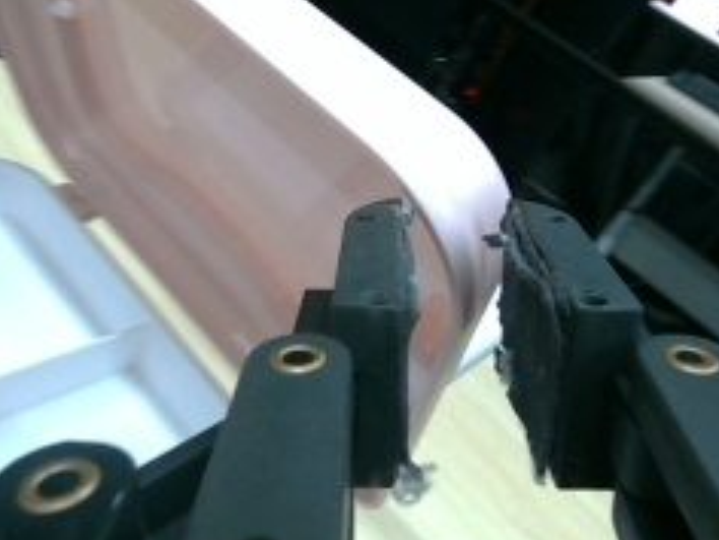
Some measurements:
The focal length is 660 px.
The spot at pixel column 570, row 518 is 0.0 centimeters above the tabletop.
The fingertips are 27.5 centimeters off the tabletop.
